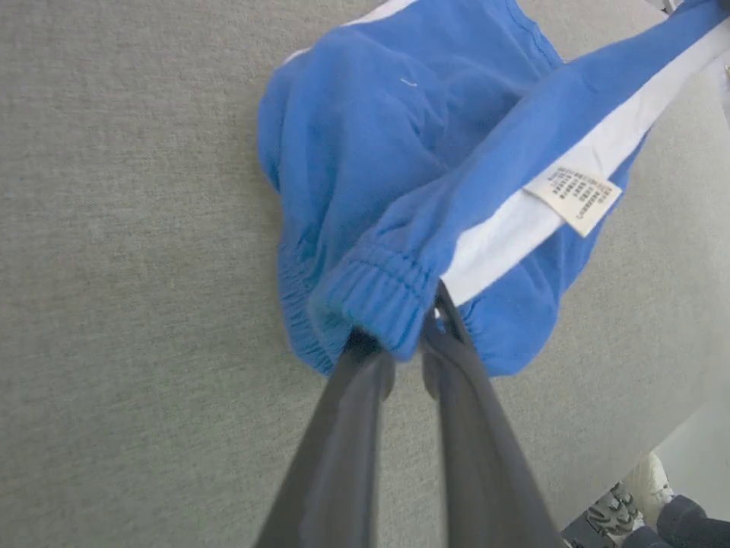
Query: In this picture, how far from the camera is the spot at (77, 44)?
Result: 5.6 in or so.
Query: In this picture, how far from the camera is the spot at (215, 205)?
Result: 6.2 in or so.
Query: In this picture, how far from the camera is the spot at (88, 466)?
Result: 5.3 in or so.
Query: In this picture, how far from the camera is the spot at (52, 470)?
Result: 5.1 in or so.
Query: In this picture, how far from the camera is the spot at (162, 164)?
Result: 5.9 in or so.
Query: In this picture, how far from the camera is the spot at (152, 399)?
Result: 5.6 in or so.
